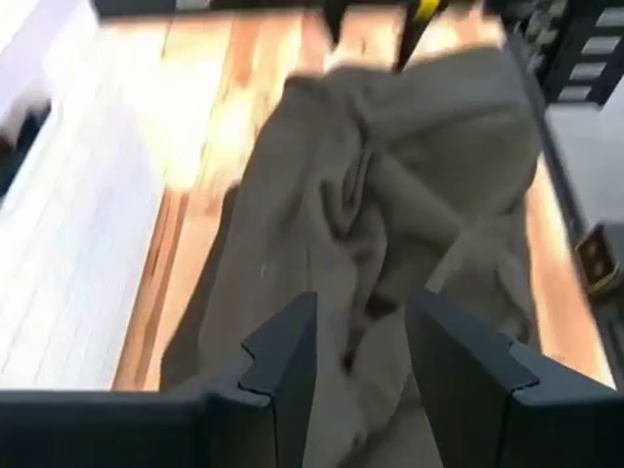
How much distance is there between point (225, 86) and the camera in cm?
52.8

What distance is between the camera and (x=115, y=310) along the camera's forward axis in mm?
339

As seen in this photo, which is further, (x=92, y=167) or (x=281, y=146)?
(x=281, y=146)

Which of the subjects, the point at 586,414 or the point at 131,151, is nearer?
the point at 586,414

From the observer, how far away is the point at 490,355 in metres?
0.069

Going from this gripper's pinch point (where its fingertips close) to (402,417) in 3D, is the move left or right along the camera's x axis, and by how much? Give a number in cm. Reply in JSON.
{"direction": "right", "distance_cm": 4.3}

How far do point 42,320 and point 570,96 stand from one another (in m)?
0.775

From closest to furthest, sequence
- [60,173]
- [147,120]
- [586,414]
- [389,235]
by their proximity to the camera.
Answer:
1. [586,414]
2. [60,173]
3. [389,235]
4. [147,120]

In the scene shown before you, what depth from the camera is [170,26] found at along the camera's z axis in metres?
0.607

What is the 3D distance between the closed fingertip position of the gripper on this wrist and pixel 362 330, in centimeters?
19.3

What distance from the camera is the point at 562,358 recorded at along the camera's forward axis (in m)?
0.323

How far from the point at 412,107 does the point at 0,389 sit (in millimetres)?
364

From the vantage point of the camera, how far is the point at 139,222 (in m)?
0.383

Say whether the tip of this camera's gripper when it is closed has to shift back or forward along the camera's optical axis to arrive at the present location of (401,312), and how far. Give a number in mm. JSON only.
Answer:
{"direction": "forward", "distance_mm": 188}

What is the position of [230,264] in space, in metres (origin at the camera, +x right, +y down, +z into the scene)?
(-0.062, 0.024, 0.326)

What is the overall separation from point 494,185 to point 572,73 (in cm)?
42.7

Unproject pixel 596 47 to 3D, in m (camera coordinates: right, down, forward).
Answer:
(0.421, -0.276, 0.606)

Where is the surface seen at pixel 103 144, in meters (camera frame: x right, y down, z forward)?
(-0.155, -0.066, 0.318)

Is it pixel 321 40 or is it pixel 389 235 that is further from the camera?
pixel 321 40

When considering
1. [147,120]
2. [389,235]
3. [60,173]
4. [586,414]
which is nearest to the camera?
[586,414]

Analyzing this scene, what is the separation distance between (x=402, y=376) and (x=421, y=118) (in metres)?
0.232

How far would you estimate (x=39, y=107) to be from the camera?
0.249 metres

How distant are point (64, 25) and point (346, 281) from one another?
250 mm

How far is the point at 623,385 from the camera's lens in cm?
30.8

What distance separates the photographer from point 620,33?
0.584m

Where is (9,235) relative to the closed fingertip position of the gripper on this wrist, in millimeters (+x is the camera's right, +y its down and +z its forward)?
(-174, -19, 118)

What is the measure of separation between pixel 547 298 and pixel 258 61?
0.437 meters
